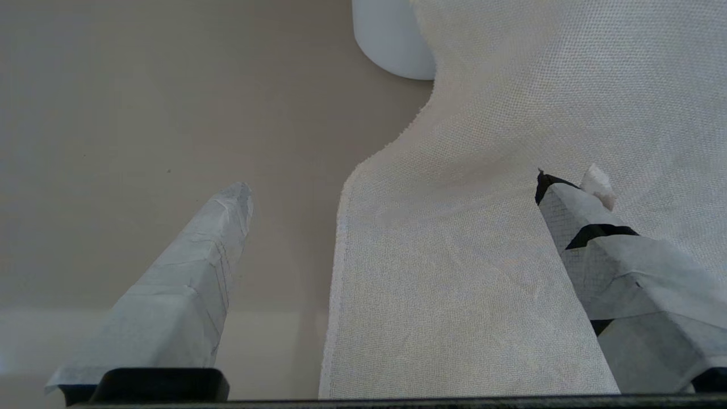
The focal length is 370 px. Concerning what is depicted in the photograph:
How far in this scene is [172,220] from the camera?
335 mm

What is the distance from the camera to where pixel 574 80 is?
0.682 ft

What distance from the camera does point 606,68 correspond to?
20.7 cm

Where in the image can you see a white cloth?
[483, 255]

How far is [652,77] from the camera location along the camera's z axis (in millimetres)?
210

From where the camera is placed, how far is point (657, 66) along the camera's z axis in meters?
0.21

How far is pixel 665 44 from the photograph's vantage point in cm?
20.0
